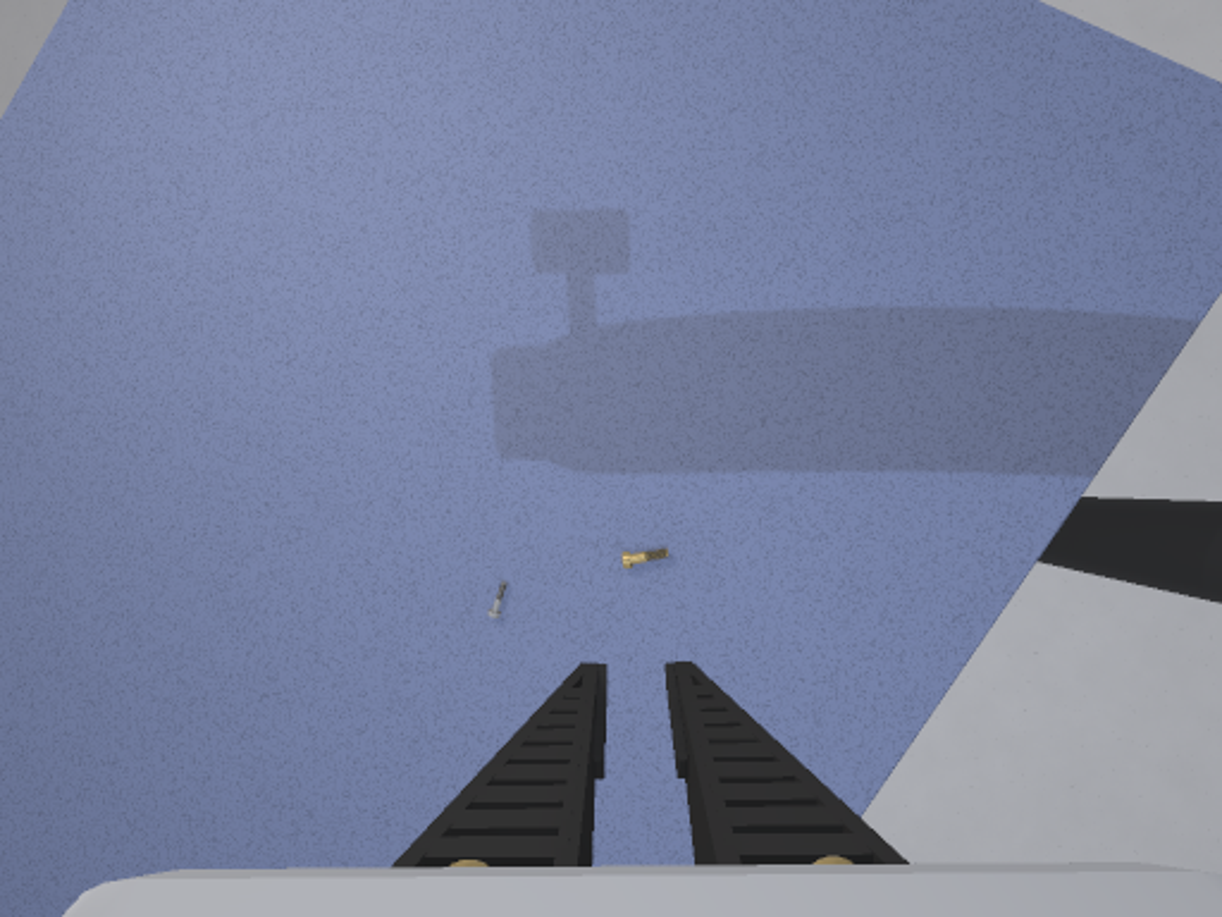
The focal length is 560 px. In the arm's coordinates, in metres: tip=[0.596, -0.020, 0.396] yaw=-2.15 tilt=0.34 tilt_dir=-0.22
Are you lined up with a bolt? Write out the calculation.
Bolt: at (643, 557)
Spot straight below the gripper: (677, 536)
Gap right in the picture: about -0.025 m
Gap up in the picture: about -0.015 m
Picture right, in the arm's axes = (cos(yaw), sin(yaw)) = (cos(-2.15), sin(-2.15)) = (-0.547, -0.837)
Picture up, in the arm's axes = (-sin(yaw), cos(yaw)) = (0.837, -0.547)
Move = gap right * picture right + gap up * picture up = -0.025 * (-0.547, -0.837) + (-0.015) * (0.837, -0.547) = (0.001, 0.029) m
New position = tip + move = (0.596, -0.020) + (0.001, 0.029) = (0.597, 0.009) m
Length of the move = sqrt(0.001^2 + 0.029^2) = 0.029 m
Lined up (within 0.02 m)? 0.029 >= 0.02, so no
